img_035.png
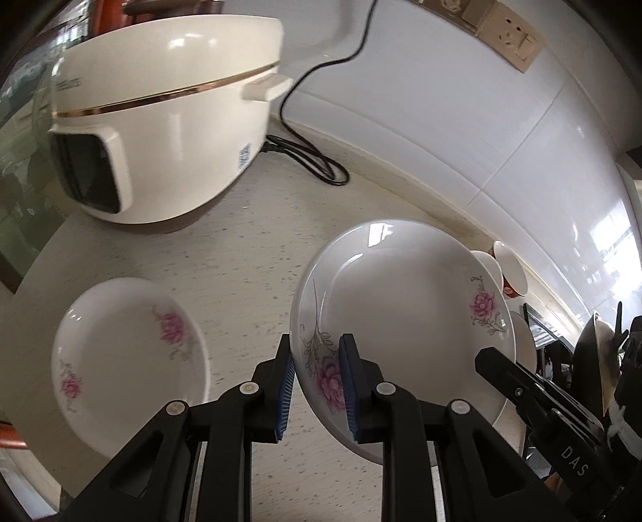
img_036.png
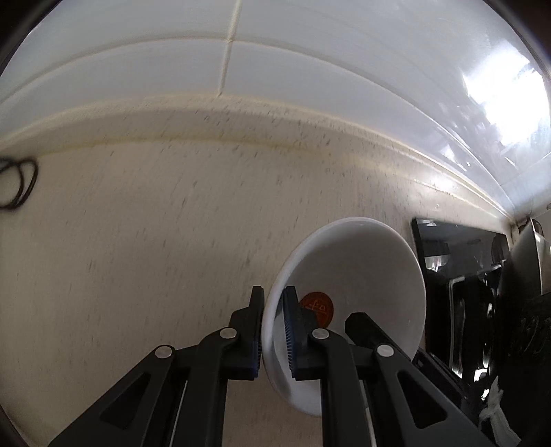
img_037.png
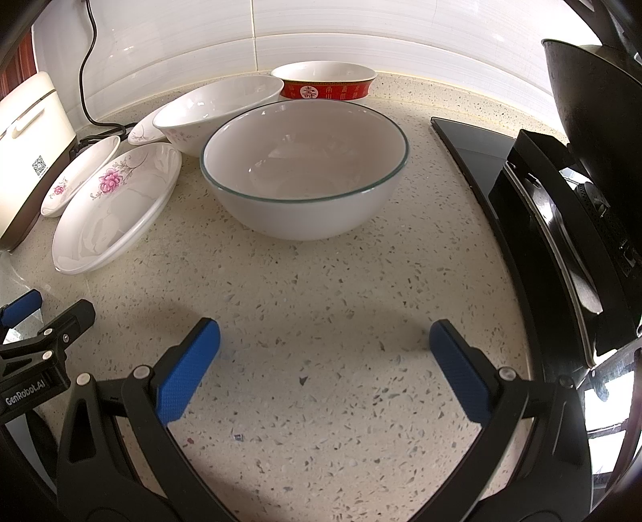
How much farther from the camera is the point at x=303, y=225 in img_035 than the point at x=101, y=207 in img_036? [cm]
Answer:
18.9 cm
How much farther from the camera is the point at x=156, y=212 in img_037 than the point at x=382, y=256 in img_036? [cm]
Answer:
3.6 cm
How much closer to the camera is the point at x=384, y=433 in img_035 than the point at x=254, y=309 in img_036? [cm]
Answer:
3.6 cm
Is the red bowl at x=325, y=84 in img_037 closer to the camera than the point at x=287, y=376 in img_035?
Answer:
nope
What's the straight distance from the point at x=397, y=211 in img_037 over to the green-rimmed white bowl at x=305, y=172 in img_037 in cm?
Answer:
7.6 cm
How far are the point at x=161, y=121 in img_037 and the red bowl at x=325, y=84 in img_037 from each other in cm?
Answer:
16.8 cm
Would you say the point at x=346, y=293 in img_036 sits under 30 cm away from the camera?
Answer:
yep
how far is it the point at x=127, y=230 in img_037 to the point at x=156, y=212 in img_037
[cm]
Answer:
4.8 cm
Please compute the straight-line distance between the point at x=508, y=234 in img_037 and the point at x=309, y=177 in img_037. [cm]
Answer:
16.7 cm
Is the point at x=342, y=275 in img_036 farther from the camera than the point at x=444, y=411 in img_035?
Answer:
yep
